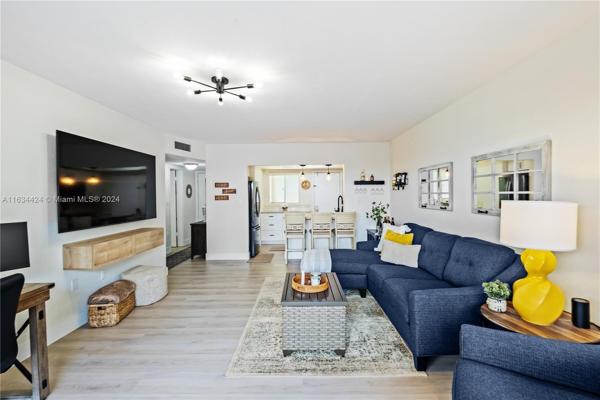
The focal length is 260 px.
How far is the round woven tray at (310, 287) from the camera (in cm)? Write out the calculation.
Edges: (291, 282), (328, 284)
True span ≈ 35.2 cm
Apparent span = sqrt((328 - 291)^2 + (284 - 282)^2) = 37 px
Distance from the camera = focal length * true span / apparent span = 260 * 35.2 / 37 = 247.4 cm
